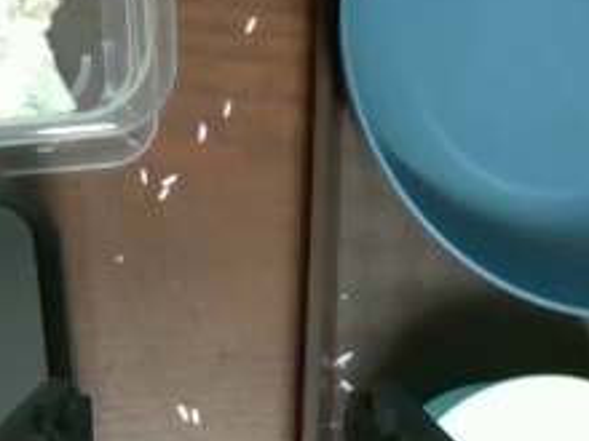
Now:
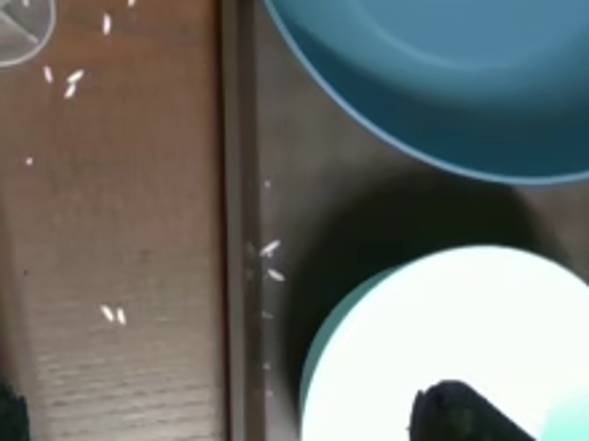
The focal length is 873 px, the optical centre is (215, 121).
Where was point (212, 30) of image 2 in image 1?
[301, 145]
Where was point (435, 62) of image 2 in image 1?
[510, 189]
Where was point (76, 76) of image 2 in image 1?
[170, 179]
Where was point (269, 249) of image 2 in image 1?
[342, 360]
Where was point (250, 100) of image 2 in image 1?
[333, 214]
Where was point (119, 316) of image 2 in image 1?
[193, 416]
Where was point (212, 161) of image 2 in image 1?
[293, 270]
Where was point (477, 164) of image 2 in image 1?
[554, 294]
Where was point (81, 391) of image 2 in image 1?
out of view
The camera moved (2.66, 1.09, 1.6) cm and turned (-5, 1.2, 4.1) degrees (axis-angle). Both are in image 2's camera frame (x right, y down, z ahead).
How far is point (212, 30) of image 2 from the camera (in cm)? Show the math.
In image 1: (301, 145)
Lens distortion: small
Corrected for the turn = (301, 145) rotated by (5, -1.2, -4.1) degrees = (281, 63)
Parallax in x = 281 − 212 = 69 px
Pixels from centre = 281 − 215 = 66 px
Depth = (focal length × move right − pixels from centre × move ahead) / parallax = (873 × 2.66 − 66 × 1.6) / 69 = (2322.18 − 105.6) / 69 = 2216.58 / 69 = 32.1 cm
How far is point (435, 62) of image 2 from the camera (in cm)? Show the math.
In image 1: (510, 189)
Lens distortion: small
Corrected for the turn = (510, 189) rotated by (5, -1.2, -4.1) degrees = (491, 92)
Parallax in x = 491 − 435 = 56 px
Pixels from centre = 491 − 215 = 276 px
Depth = (focal length × move right − pixels from centre × move ahead) / parallax = (873 × 2.66 − 276 × 1.6) / 56 = (2322.18 − 441.6) / 56 = 1880.58 / 56 = 33.6 cm
